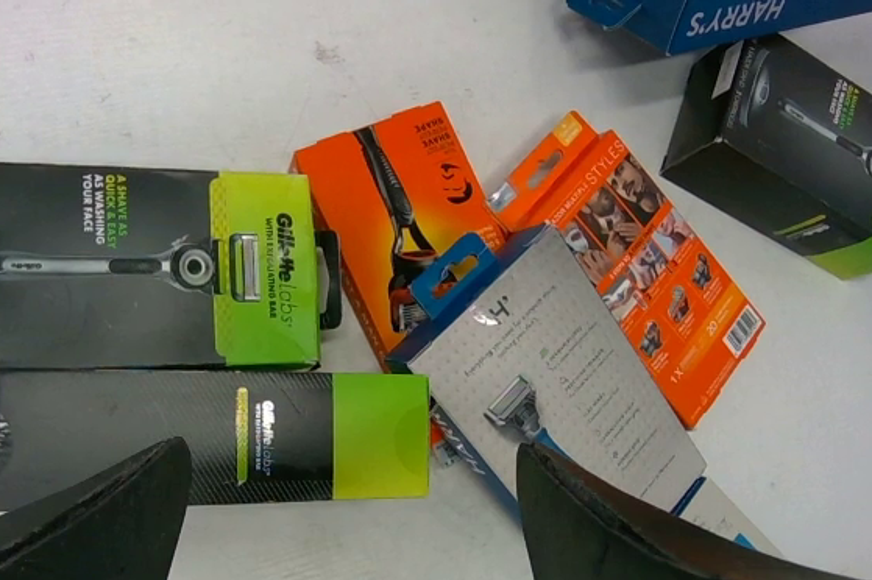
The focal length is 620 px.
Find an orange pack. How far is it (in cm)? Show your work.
Location: (688, 320)
Opposite edges: (533, 150), (732, 369)
Size in the image = sqrt((732 - 533)^2 + (369 - 150)^2) = 296 px
Real size ≈ 19.6 cm
Distance = focal length * real size / size in the image = 620 * 19.6 / 296 = 41.1 cm
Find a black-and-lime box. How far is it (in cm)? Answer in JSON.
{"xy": [33, 265], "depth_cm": 27.4}
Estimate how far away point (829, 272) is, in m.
0.467
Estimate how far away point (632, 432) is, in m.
0.355
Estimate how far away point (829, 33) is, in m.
0.486
